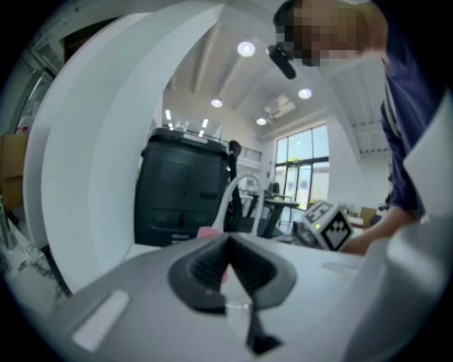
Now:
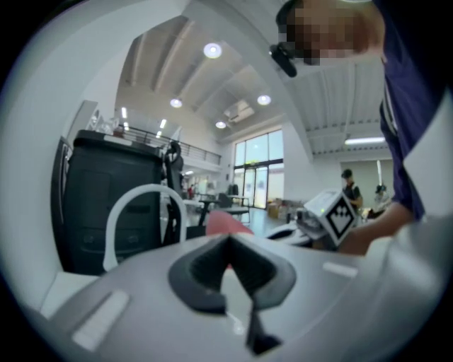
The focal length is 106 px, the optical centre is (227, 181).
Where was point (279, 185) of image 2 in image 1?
[323, 186]
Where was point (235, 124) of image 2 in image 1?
[276, 120]
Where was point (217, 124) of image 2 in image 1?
[258, 121]
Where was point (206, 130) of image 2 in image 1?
[246, 127]
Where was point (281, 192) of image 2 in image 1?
[325, 193]
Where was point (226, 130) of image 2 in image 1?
[266, 127]
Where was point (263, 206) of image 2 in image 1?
[304, 207]
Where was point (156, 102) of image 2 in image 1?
[198, 103]
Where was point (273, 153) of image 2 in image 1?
[318, 150]
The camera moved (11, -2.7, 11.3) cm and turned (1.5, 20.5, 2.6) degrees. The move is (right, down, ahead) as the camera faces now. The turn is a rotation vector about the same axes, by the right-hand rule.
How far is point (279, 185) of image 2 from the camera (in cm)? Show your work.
Same point in image 1: (323, 186)
Lens distortion: too large to triangulate
Estimated depth ≈ 446.0 cm
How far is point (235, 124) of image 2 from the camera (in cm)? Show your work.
Same point in image 1: (276, 120)
Lens distortion: too large to triangulate
Estimated depth ≈ 579.8 cm
